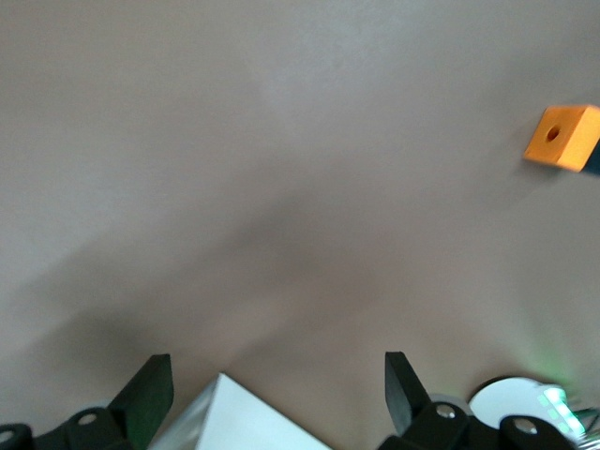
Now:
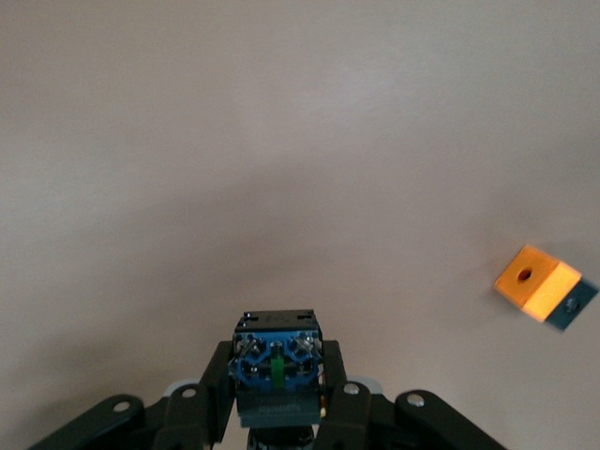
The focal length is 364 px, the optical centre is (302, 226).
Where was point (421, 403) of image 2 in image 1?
on the gripper
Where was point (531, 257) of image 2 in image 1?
[555, 116]
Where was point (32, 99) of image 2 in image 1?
[44, 87]
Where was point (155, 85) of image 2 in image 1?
[153, 41]
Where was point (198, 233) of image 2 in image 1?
[228, 177]
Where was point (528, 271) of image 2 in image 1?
[556, 129]
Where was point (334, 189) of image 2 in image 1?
[346, 99]
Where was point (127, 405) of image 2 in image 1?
on the gripper
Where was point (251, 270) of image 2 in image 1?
[286, 200]
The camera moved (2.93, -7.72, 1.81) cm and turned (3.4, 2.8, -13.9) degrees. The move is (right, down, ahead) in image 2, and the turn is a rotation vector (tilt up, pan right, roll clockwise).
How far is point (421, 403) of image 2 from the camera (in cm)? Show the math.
Match in image 1: it moves with the camera, so can't triangulate
Depth by eye ≈ 10.5 cm
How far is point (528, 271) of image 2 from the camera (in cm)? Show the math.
Match in image 1: (556, 129)
Lens distortion: small
Corrected for the turn = (556, 129) rotated by (-3.4, -2.8, 13.9) degrees = (541, 213)
Disparity in y = 213 - 271 = -58 px
Pixels from centre = 213 - 226 = -13 px
Depth = (focal length × move down - pixels from centre × move ahead) / disparity = (364 × (-7.72) - (-13) × 1.81) / (-58) = (-2810.08 - (-23.53)) / (-58) = -2786.55 / (-58) = 48.0 cm
